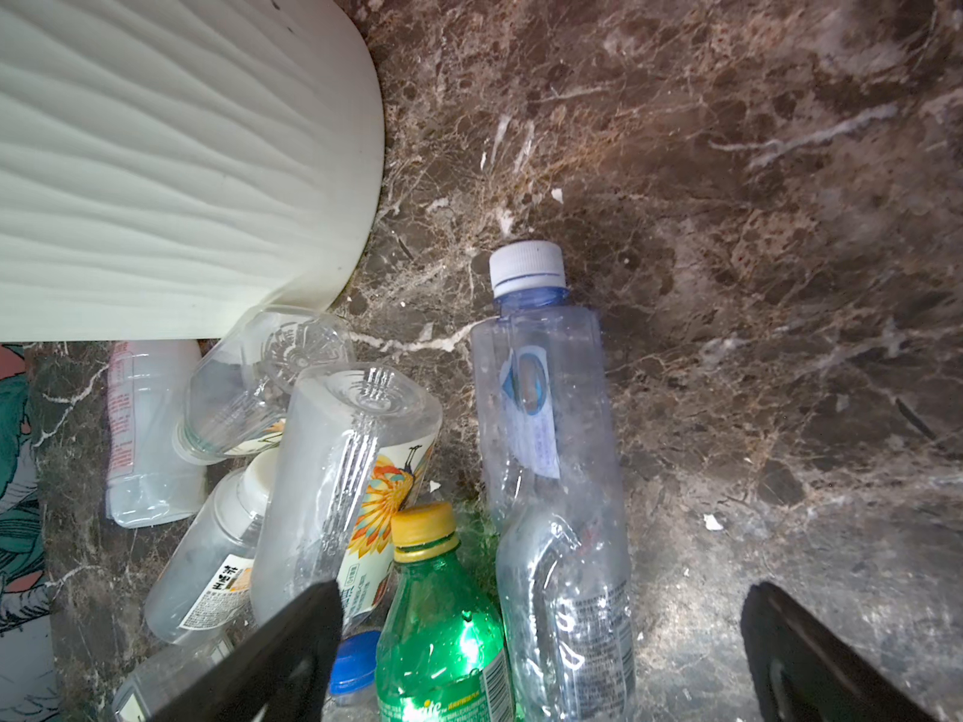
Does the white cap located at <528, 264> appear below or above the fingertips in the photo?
above

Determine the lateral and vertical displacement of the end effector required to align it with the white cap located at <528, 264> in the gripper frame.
6 mm left / 51 mm up

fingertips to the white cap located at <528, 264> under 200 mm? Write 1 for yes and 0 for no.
1

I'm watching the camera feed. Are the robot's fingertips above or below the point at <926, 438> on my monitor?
below

